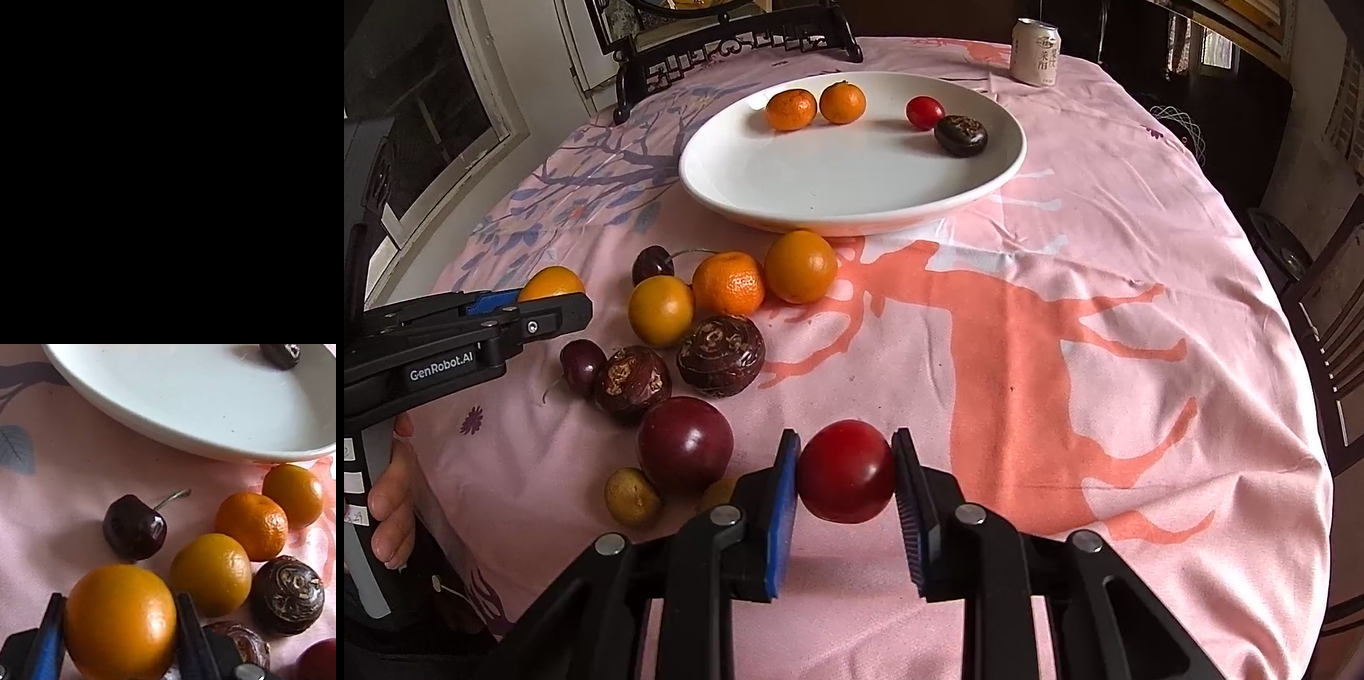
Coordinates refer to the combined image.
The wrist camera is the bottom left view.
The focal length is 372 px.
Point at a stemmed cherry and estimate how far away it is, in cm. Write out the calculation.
Location: (135, 528)
Opposite edges: (114, 501), (166, 530)
Size in the image = sqrt((166 - 114)**2 + (530 - 501)**2) = 60 px
True size ~ 2.7 cm
Depth = focal length * true size / size in the image = 372 * 2.7 / 60 = 16.7 cm
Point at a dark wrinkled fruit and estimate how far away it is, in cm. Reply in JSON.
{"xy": [278, 349], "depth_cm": 28.3}
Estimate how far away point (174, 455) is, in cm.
22.1
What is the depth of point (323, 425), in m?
0.243
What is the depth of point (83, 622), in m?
0.100
